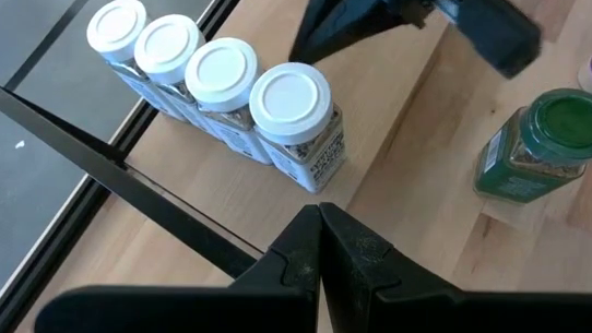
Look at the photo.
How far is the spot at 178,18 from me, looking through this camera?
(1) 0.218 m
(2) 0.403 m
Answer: (1) 0.218 m
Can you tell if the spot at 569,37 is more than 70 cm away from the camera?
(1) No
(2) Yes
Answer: (1) No
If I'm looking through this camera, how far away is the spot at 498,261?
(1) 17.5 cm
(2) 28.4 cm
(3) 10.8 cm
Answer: (2) 28.4 cm
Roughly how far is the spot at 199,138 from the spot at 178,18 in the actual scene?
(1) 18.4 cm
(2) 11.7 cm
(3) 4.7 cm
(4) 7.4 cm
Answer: (2) 11.7 cm
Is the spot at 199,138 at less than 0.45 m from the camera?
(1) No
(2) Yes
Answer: (2) Yes
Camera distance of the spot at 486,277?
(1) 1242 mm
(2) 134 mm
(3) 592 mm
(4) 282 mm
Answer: (4) 282 mm
